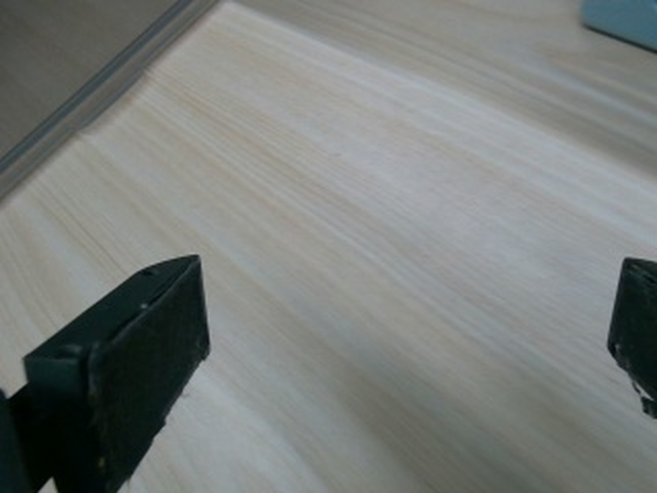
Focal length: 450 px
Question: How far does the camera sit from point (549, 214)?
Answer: approx. 13.6 cm

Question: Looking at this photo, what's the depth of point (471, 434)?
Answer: approx. 11.7 cm

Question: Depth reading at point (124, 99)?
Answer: approx. 22.1 cm

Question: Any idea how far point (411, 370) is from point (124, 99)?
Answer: approx. 18.5 cm

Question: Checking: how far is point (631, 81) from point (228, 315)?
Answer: approx. 16.2 cm

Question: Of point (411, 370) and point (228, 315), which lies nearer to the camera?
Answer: point (411, 370)

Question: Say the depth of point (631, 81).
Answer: approx. 14.7 cm

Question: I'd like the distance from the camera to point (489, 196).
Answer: approx. 14.4 cm

